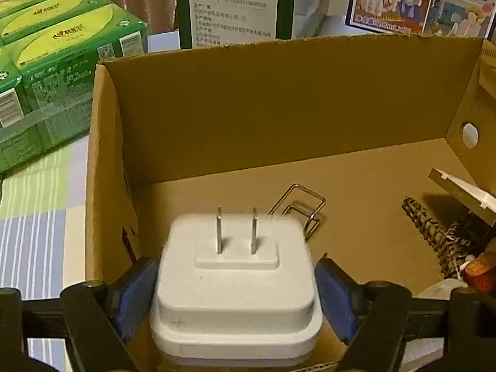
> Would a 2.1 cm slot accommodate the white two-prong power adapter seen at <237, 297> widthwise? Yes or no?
No.
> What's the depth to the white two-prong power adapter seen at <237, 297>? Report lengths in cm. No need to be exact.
Around 12 cm.
